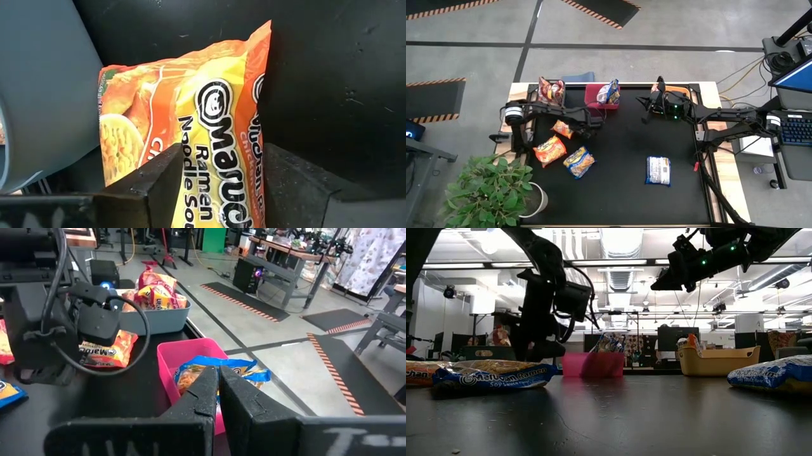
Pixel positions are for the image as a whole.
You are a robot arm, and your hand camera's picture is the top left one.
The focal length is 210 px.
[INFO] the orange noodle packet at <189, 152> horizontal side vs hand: Left
